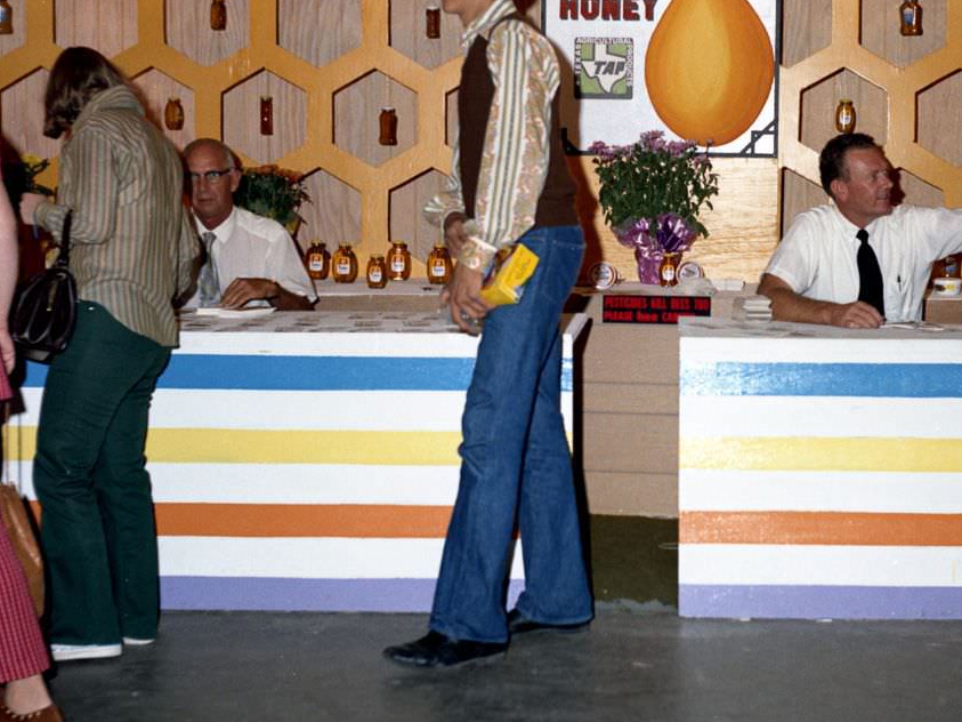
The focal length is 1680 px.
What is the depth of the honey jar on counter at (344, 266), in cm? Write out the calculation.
Opposite edges: (344, 244), (344, 283)
Physical size ~ 14.5 cm
Size in pixels = 283 - 244 = 39 px
Distance from the camera = focal length * physical size / size in pixels = 1680 * 14.5 / 39 = 624.6 cm
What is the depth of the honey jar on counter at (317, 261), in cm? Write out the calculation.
Opposite edges: (317, 241), (317, 280)
Physical size ~ 14.6 cm
Size in pixels = 280 - 241 = 39 px
Distance from the camera = focal length * physical size / size in pixels = 1680 * 14.6 / 39 = 628.9 cm
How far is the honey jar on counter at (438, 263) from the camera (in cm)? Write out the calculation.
Opposite edges: (439, 245), (438, 285)
Physical size ~ 14.7 cm
Size in pixels = sqrt((439 - 438)**2 + (285 - 245)**2) = 40 px
Distance from the camera = focal length * physical size / size in pixels = 1680 * 14.7 / 40 = 617.4 cm
